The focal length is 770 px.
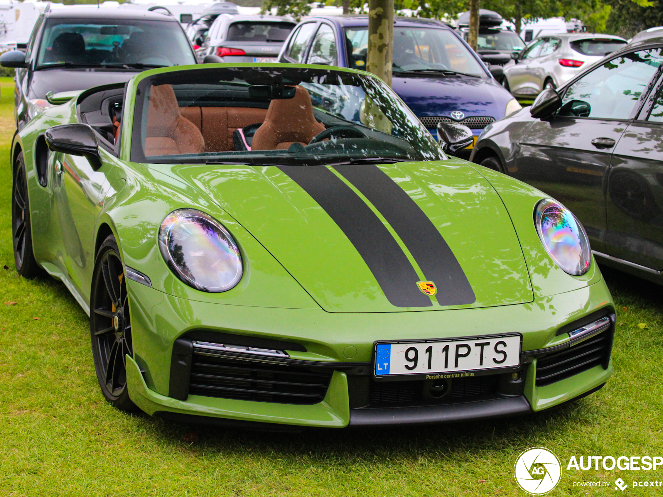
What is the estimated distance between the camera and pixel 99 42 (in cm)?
744

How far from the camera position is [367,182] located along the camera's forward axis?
122 inches

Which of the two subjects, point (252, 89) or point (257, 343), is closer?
point (257, 343)

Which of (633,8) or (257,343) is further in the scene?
(633,8)

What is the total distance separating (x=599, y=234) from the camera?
4297mm

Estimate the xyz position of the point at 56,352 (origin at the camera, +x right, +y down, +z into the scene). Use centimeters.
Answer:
(-124, 47, 344)

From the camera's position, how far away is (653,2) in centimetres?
3256

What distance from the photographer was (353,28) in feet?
26.4

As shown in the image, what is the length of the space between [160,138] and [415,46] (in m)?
5.34

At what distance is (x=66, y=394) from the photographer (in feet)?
9.83

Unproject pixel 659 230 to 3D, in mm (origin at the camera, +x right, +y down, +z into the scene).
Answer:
(1633, -92, 3857)

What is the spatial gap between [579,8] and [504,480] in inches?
804

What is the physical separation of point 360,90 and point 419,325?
73.9 inches

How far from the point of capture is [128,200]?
2.87 m

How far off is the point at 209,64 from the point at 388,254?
1.60 meters

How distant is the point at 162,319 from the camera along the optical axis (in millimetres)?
2440

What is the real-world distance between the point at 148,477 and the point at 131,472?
0.07 metres

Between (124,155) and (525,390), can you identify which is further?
(124,155)

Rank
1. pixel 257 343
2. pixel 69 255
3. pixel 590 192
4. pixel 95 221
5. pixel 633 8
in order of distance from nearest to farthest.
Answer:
pixel 257 343, pixel 95 221, pixel 69 255, pixel 590 192, pixel 633 8

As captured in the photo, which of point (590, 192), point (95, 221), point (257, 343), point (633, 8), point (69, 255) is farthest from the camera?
point (633, 8)

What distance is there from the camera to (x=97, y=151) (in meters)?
3.30

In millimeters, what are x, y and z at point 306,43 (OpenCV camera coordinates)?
(-277, -2304, 8606)

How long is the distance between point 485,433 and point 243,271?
1.05m
